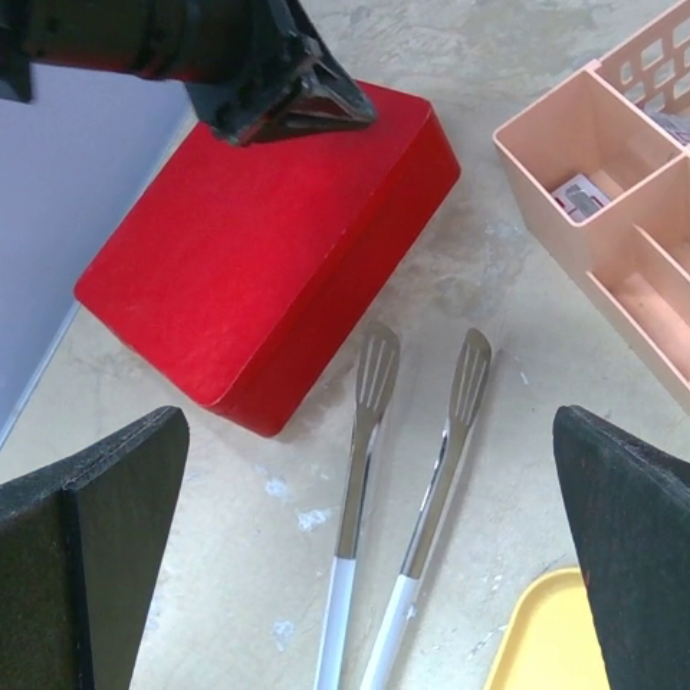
**how far in front of the tool tip is the red box at (239, 272), along the approach**
Something like 22.2 cm.

**Is the yellow tray at (548, 657) less than 50 cm from where the fingers end? Reply YES or NO.**
YES.

**Determine if the red box at (239, 272) is positioned left of the end effector. Reply YES or NO.**
YES.

